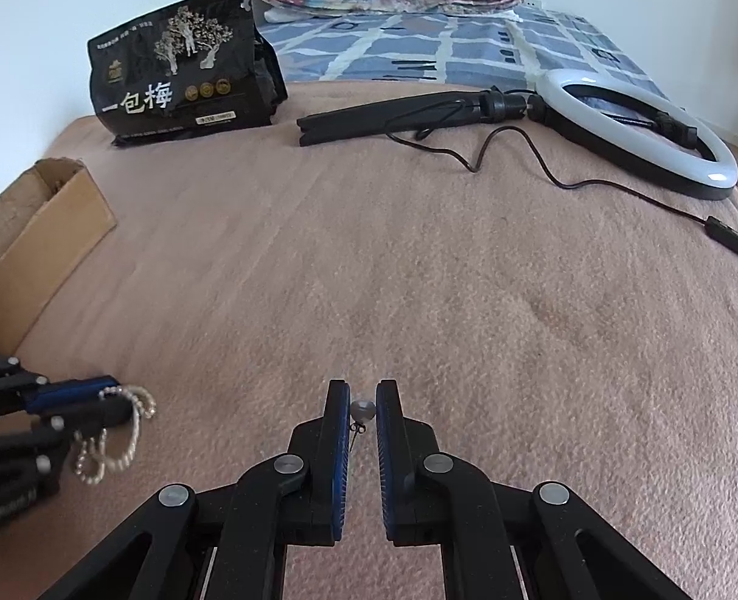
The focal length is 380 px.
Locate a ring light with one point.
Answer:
(644, 122)

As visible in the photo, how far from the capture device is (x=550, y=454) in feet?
0.439

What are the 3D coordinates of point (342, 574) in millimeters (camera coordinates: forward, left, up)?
(114, 9, -104)

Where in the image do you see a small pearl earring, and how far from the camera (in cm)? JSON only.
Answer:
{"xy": [362, 411], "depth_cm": 13.6}

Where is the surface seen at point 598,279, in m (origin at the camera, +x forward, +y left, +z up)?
(0.187, -0.133, 0.012)

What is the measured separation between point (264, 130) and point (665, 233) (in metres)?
0.360

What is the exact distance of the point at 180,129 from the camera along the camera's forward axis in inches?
13.46

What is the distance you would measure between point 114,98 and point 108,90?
1.4cm

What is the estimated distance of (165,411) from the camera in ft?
0.529

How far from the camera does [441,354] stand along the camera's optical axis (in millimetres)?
169

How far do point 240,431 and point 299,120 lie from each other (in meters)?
0.258

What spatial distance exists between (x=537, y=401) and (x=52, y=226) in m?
0.331

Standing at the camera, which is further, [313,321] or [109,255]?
[109,255]

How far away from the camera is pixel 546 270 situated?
0.194 m

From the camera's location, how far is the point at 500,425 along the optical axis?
145mm

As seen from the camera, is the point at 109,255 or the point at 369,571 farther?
the point at 109,255

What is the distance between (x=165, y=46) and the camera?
0.278 m

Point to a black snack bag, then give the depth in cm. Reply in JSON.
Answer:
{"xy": [182, 67], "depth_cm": 29.4}

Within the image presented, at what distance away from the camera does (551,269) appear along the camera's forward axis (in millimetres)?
194

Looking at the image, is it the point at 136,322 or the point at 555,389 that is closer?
the point at 555,389
